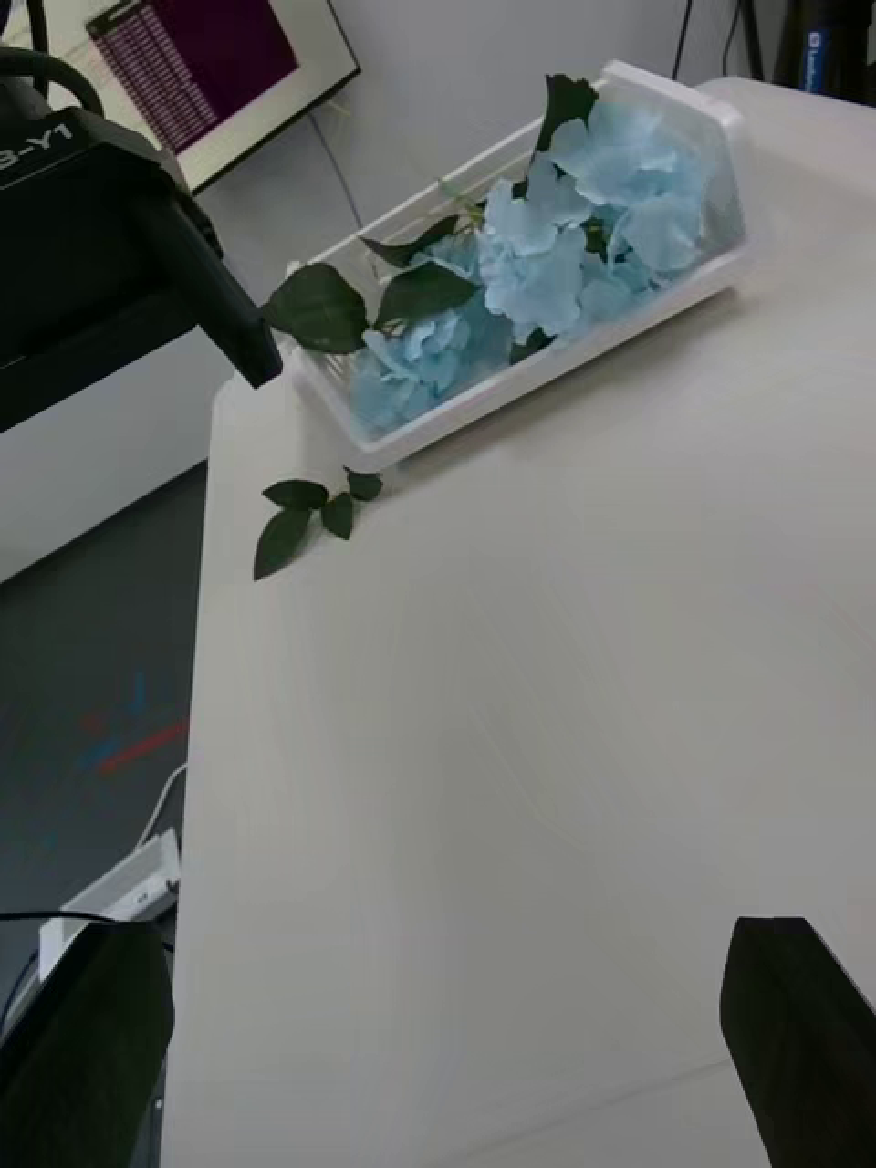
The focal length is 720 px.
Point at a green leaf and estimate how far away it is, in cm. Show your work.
Location: (314, 305)
Edge pixels: (284, 284), (359, 335)
Apparent size = √((359 - 284)² + (335 - 284)²) = 91 px
Actual size ≈ 7.4 cm
Distance from the camera = focal length · actual size / apparent size = 720 · 7.4 / 91 = 58.5 cm
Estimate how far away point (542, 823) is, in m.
0.359
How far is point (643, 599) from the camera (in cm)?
41.6
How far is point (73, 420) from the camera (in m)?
2.435
